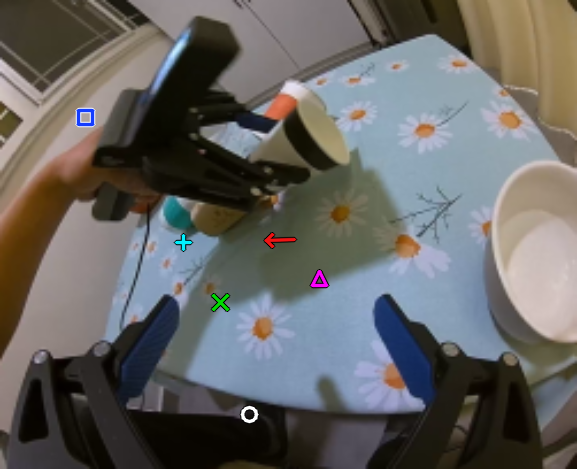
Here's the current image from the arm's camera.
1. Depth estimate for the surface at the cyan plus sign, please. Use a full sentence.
The surface at the cyan plus sign sits 38.8 cm from the camera.
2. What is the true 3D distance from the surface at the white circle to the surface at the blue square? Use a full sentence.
The surface at the white circle and the surface at the blue square are 118.2 cm apart.
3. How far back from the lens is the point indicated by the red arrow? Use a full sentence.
The point indicated by the red arrow is at a depth of 27.9 cm.
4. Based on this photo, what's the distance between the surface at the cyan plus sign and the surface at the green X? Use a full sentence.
The direct distance between the surface at the cyan plus sign and the surface at the green X works out to 16.3 cm.
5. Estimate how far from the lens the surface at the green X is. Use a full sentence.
The surface at the green X is at a depth of 27.4 cm.
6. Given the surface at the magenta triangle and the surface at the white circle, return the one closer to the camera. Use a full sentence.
Checking the surface at the magenta triangle against the surface at the white circle, the one with less depth is the surface at the magenta triangle.
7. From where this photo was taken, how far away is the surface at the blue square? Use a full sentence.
In camera coordinates, the surface at the blue square has a depth of 65.9 cm.
